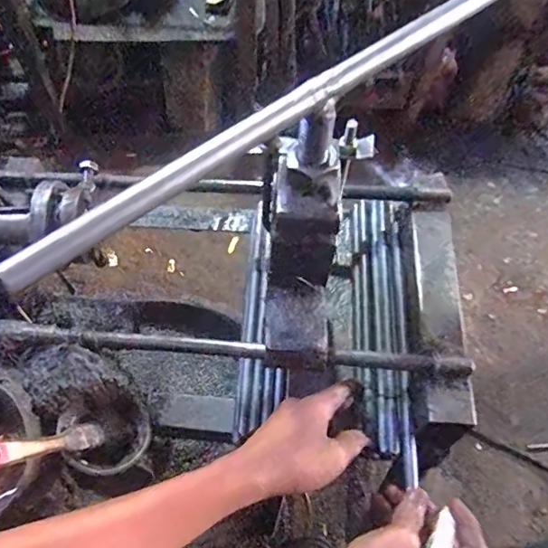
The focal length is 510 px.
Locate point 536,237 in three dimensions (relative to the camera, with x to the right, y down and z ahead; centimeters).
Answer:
(70.8, -8.9, 150.5)

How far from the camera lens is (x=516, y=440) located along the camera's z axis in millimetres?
1161

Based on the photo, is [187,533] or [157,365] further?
[157,365]

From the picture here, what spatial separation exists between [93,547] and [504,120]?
175.8cm

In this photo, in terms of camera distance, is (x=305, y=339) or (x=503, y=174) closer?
(x=305, y=339)

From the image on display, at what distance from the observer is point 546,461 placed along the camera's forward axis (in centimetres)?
113.0

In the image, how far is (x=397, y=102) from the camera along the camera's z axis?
165.2 centimetres

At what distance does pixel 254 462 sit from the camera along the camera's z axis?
0.373 m

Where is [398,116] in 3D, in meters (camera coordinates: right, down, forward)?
(0.367, -0.470, 1.667)

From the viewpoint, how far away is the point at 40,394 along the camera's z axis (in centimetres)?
45.3

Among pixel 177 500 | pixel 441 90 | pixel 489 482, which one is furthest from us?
pixel 441 90

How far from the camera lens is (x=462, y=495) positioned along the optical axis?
1086mm

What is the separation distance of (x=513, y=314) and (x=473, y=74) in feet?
2.309

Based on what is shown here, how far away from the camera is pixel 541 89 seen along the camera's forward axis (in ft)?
5.754

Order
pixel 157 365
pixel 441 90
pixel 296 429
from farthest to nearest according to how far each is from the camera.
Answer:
pixel 441 90, pixel 157 365, pixel 296 429

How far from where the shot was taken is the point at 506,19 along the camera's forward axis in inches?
59.38

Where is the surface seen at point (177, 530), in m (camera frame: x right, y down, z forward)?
(-0.070, 0.188, 0.346)

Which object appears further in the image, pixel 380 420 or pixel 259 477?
pixel 380 420

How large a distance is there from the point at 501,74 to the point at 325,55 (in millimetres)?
512

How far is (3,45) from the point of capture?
61.72 inches

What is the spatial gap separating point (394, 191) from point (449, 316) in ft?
0.524

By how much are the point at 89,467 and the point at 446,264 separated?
0.405 m

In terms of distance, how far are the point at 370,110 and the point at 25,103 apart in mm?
1113
